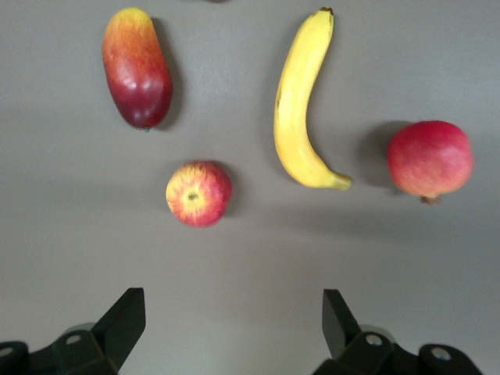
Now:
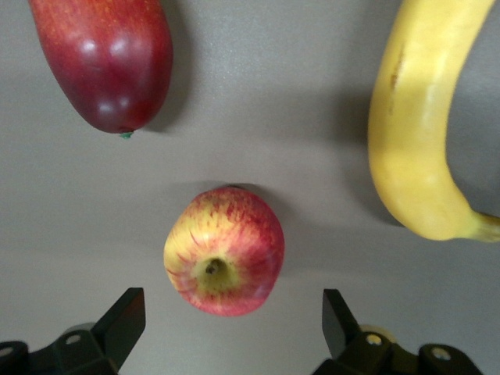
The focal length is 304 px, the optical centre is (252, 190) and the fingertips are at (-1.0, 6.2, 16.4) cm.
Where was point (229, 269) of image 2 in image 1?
[200, 197]
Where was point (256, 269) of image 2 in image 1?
[213, 197]
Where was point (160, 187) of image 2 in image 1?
[163, 163]
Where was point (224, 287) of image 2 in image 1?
[197, 206]
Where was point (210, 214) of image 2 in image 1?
[190, 169]
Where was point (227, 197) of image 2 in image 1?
[200, 162]
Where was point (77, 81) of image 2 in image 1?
[125, 102]
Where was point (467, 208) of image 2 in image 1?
[325, 168]
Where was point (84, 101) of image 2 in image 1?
[127, 112]
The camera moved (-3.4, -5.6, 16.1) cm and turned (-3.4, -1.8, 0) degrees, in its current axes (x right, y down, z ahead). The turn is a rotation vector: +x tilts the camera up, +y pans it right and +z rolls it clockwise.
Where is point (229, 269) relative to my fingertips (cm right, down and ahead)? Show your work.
In image 1: (200, 197)
Lens distortion: small
Corrected for the turn = (200, 197) rotated by (3.4, 1.8, 0) degrees = (210, 179)
Disparity in y = 179 - 269 = -90 px
Pixels from centre = 179 - 190 = -11 px
Depth = (focal length × move down - pixels from centre × move ahead) / disparity = (304 × (-5.6) - (-11) × 16.1) / (-90) = (-1702.4 - (-177.1)) / (-90) = -1525.3 / (-90) = 16.9 cm
Right of the camera = (x - centre x) × depth / focal length = (229 - 252) × 16.9 / 304 = -1.3 cm
Down from the camera = (y - centre y) × depth / focal length = (269 - 190) × 16.9 / 304 = 4.4 cm
Offset = (right, down, depth) - fingertips = (-1.3, 4.4, 16.9) - (-1.0, 6.2, 16.4) = (-0.3, -1.8, 0.5) cm
Would the fingertips close on that exact spot? maybe
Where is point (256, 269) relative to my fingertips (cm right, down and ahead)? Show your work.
In image 1: (213, 197)
Lens distortion: small
Corrected for the turn = (213, 197) rotated by (3.4, 1.8, 0) degrees = (223, 179)
Disparity in y = 179 - 269 = -90 px
Pixels from centre = 179 - 190 = -11 px
Depth = (focal length × move down - pixels from centre × move ahead) / disparity = (304 × (-5.6) - (-11) × 16.1) / (-90) = (-1702.4 - (-177.1)) / (-90) = -1525.3 / (-90) = 16.9 cm
Right of the camera = (x - centre x) × depth / focal length = (256 - 252) × 16.9 / 304 = 0.2 cm
Down from the camera = (y - centre y) × depth / focal length = (269 - 190) × 16.9 / 304 = 4.4 cm
Offset = (right, down, depth) - fingertips = (0.2, 4.4, 16.9) - (-1.0, 6.2, 16.4) = (1.2, -1.8, 0.5) cm
Would the fingertips close on that exact spot? maybe
